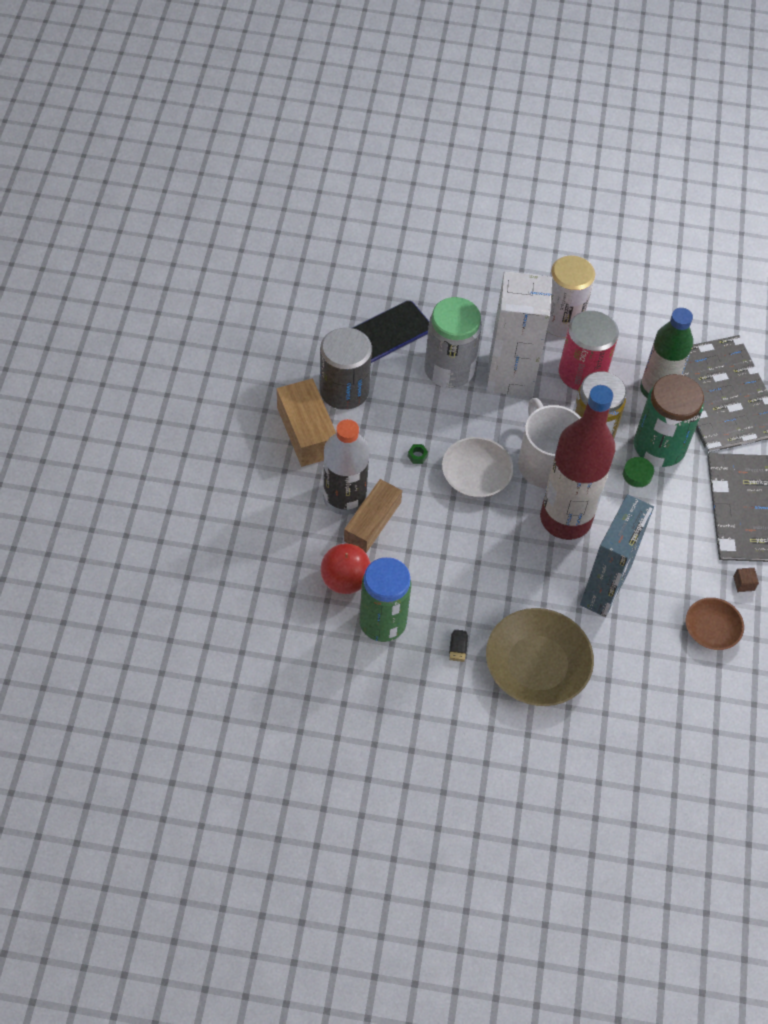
- What's the depth of the bowl at (x=477, y=467) in this frame (m)? Leave out the unit.
= 2.21
- For this photo, is the point at (x=710, y=393) or the point at (x=610, y=547) closer to the camera?
= point at (x=610, y=547)
- Camera-to-bottle at (x=579, y=470) range (m)? Leave out the unit.
= 2.00
- the depth at the point at (x=520, y=667) (m)? Leave out the unit.
= 2.04
- What distance is the point at (x=86, y=944) from the camera at (m)? Leave out the unit.
= 1.83
- the depth at the point at (x=528, y=645) (m)? Leave out the unit.
= 2.06
